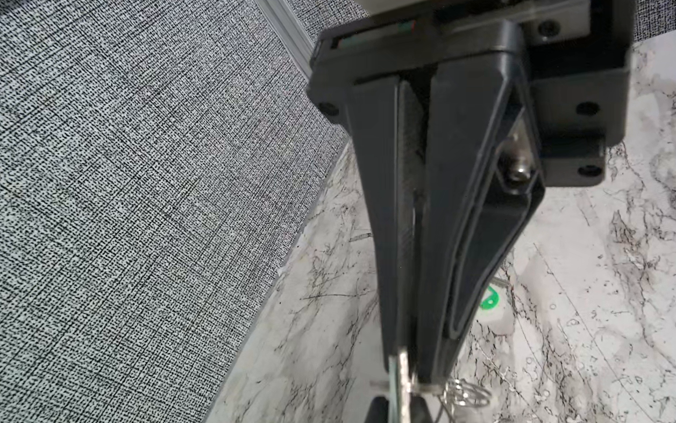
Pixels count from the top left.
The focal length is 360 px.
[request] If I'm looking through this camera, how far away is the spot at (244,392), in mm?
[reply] The depth is 496 mm.
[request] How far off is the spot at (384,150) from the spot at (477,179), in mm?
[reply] 28 mm or so.
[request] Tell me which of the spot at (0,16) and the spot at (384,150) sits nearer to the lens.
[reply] The closer one is the spot at (384,150).
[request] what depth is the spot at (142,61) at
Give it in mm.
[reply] That's 562 mm.
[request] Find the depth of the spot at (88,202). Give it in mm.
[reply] It's roughly 496 mm from the lens.
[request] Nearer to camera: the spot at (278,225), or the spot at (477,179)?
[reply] Should be the spot at (477,179).
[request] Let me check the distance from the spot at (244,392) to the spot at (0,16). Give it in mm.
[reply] Roughly 485 mm.
